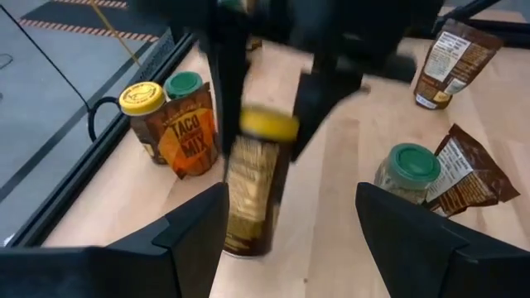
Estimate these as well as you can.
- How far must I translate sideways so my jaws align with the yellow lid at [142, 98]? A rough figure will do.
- Probably 15 centimeters to the left.
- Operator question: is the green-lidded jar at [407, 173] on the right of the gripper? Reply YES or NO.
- YES.
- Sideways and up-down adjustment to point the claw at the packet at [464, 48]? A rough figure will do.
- 27 centimeters to the right and 6 centimeters up to line up with the packet at [464, 48].
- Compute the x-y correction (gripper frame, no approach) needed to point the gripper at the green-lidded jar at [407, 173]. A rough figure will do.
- The in-plane displacement from the gripper axis to the green-lidded jar at [407, 173] amounts to 11 centimeters to the right and 4 centimeters down.
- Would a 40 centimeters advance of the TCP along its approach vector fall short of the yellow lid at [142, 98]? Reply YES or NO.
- NO.
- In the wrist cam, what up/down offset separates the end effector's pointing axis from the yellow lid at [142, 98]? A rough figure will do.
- Just 1 centimeter up.
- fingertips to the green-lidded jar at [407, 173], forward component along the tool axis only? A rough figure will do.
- Something like 12 centimeters.
